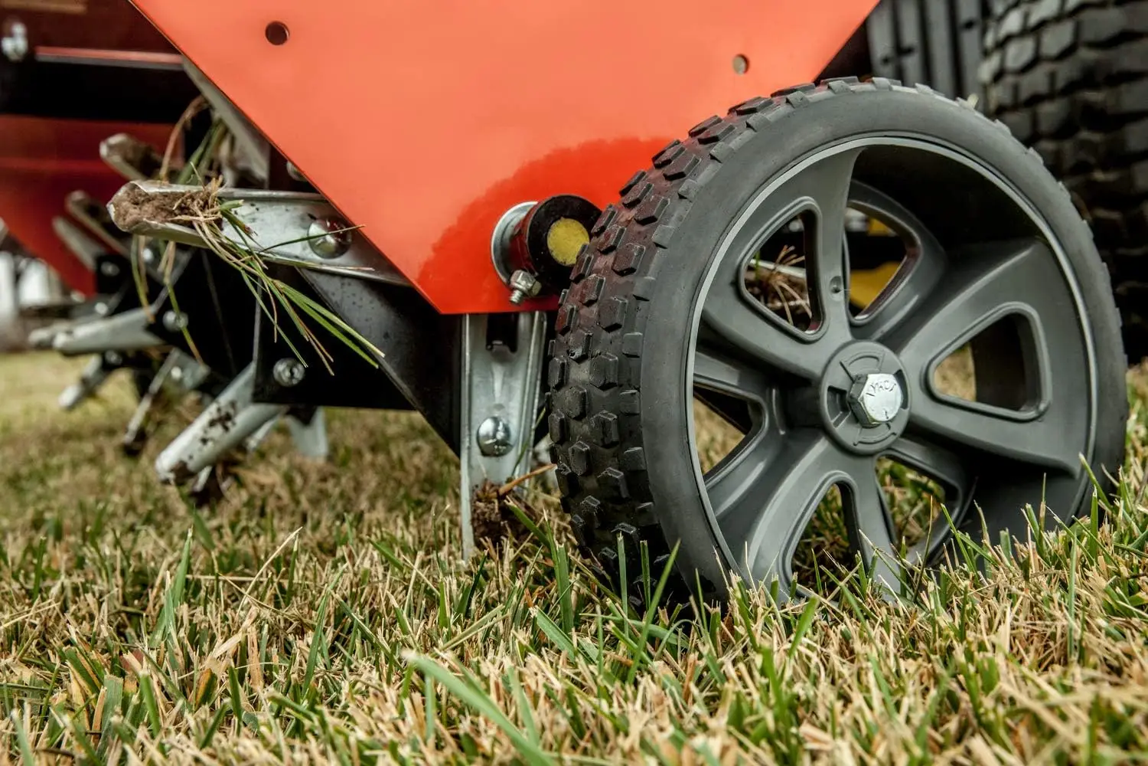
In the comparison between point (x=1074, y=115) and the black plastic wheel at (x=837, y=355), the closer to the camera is the black plastic wheel at (x=837, y=355).
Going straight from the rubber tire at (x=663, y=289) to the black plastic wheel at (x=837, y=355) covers 88 millimeters.
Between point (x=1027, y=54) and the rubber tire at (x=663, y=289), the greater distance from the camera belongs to point (x=1027, y=54).
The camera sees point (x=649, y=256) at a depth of 520 millimeters.
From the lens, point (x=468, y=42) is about 577 millimeters away.
